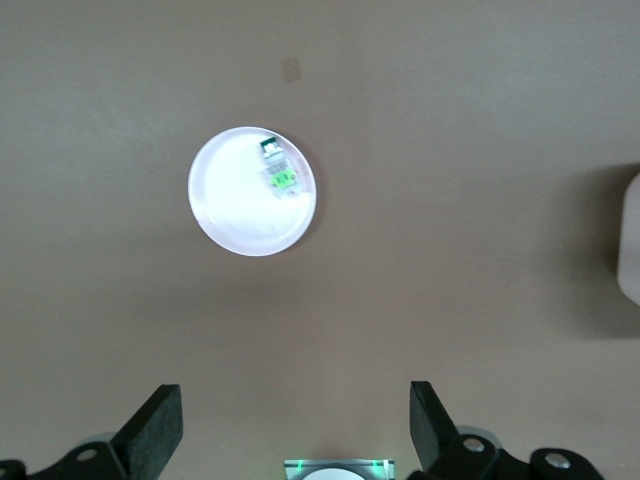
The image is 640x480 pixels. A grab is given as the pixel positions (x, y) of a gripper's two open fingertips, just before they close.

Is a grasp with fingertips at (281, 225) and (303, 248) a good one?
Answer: Yes

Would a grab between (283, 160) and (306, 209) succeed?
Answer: No

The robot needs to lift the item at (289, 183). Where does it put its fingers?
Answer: [[274, 235], [284, 255]]

